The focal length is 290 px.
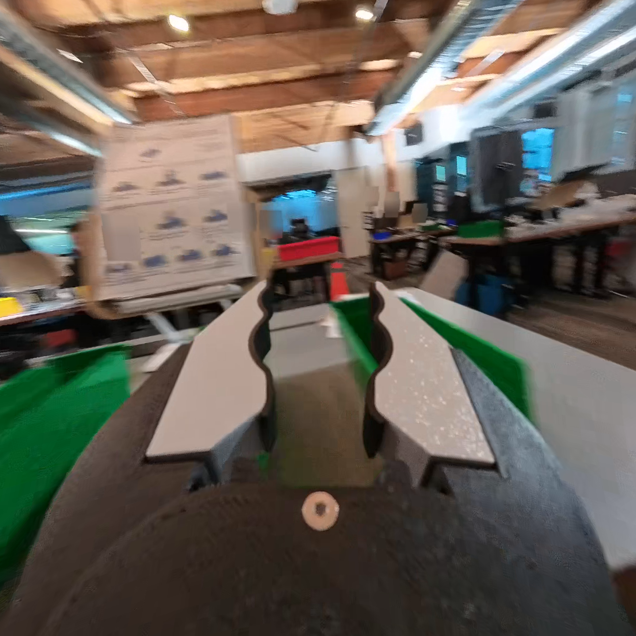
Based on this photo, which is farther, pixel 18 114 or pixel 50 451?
pixel 18 114

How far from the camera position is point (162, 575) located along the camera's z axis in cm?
4.5

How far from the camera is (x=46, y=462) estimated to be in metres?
0.283

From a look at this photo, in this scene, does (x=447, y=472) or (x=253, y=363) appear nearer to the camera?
(x=447, y=472)

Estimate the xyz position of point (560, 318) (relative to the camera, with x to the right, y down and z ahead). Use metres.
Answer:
(1.881, -0.008, 2.236)

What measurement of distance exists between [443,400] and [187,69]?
5.125 metres

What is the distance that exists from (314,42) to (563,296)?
428.4 centimetres

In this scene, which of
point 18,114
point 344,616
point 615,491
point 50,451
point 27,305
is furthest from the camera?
point 18,114

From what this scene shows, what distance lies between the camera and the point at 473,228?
238.5cm

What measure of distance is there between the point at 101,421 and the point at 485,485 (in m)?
0.430

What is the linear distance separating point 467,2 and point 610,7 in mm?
2623

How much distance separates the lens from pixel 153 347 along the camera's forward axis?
0.749 metres

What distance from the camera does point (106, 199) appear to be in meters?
0.584

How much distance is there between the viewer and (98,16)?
93.68 inches

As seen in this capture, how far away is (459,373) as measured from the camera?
0.082m

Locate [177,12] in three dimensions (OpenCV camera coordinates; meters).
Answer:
(-1.287, -2.837, 2.641)

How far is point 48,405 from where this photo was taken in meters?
0.288

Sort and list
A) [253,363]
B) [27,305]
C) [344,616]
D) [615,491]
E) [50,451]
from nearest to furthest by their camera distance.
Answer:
[344,616] < [253,363] < [615,491] < [50,451] < [27,305]

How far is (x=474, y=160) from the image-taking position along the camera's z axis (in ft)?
3.650

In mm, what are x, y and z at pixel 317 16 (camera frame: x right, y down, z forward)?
(2, -3727, 3481)

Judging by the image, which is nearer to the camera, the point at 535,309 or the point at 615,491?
the point at 615,491

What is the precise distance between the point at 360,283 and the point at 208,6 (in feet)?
11.798

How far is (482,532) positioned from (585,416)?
13.50 inches
